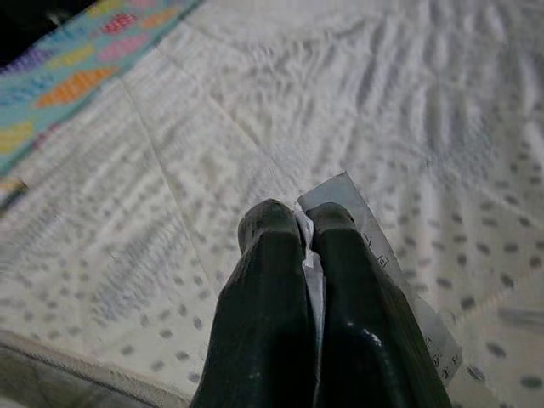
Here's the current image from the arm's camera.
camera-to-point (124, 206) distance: 13.5 inches
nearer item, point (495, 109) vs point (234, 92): point (495, 109)
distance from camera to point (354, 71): 16.3 inches
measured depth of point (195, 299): 9.5 inches
